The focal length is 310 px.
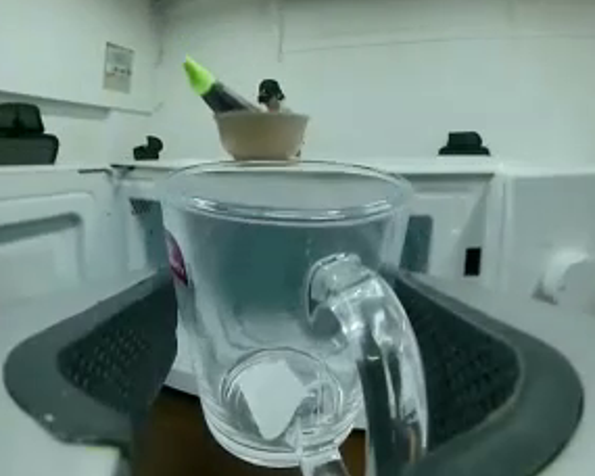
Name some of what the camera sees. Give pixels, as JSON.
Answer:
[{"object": "cup", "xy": [282, 305]}]

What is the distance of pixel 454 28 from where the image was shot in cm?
268.7

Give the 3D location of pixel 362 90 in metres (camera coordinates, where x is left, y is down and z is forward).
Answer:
(-0.745, -1.592, 3.201)

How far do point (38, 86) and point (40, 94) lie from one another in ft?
0.290

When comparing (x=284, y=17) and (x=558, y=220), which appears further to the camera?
(x=284, y=17)

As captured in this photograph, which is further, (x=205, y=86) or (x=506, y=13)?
(x=506, y=13)

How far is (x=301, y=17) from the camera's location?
3121 mm

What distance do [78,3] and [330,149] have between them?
3385 millimetres

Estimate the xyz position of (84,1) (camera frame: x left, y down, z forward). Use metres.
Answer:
(2.457, -2.455, 2.410)

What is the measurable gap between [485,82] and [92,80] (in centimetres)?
443.7

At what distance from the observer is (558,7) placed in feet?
7.368

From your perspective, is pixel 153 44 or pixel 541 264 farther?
pixel 153 44

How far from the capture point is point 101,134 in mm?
3315

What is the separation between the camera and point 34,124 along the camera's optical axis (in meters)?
1.578

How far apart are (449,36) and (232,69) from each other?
2.670 m

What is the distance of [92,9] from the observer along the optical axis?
8.355ft

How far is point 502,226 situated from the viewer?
0.244 meters

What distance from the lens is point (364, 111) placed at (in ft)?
10.718
